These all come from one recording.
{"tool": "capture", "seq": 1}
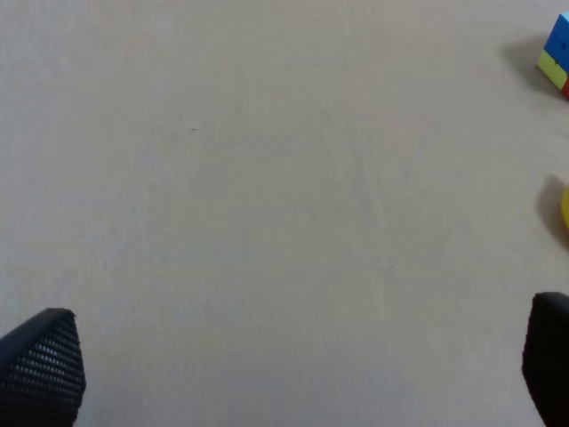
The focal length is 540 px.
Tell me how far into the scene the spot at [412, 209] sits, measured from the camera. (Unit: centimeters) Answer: 41.9
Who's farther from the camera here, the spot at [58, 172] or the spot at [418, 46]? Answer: spot at [418, 46]
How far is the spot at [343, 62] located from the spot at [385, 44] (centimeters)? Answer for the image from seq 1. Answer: 4.7
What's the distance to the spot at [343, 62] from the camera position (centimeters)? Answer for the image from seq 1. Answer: 50.4
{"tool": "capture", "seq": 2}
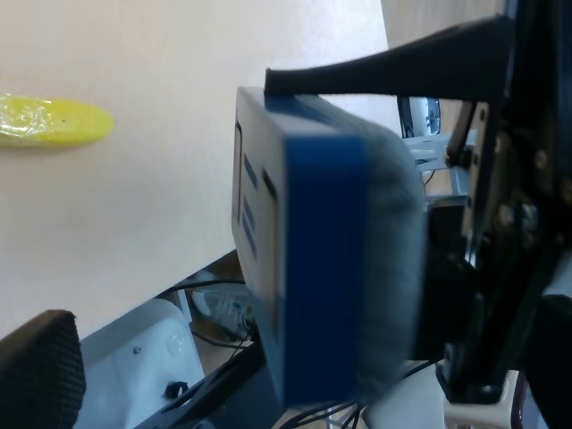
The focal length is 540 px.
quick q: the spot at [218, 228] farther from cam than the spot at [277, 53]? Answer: no
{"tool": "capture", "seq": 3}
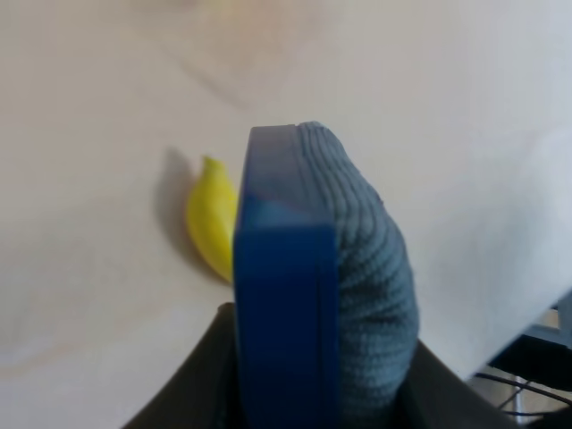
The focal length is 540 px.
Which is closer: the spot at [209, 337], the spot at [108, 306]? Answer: spot at [209, 337]
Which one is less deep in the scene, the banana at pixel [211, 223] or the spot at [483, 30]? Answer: banana at pixel [211, 223]
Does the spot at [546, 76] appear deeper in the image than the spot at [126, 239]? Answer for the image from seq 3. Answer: yes
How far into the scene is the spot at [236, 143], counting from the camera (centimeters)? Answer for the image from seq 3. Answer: 32.4
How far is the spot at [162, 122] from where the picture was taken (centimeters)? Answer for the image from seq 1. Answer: 46.6
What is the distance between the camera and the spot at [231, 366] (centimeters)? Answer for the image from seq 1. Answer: 35.6
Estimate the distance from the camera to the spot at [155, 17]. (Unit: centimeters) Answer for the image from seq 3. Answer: 29.0
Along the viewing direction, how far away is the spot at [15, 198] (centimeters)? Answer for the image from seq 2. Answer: 36.5
